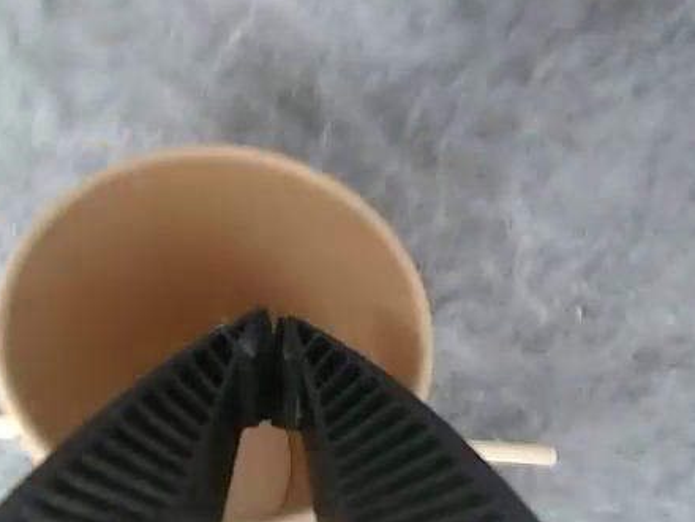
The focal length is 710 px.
In camera coordinates, pixel (676, 260) has a depth of 18.5 centimetres.
Looking through the camera, pixel (117, 30) is about 15.4 centimetres away.
The segment joining pixel (65, 514) and pixel (368, 445) has a length of 4.0 centimetres.
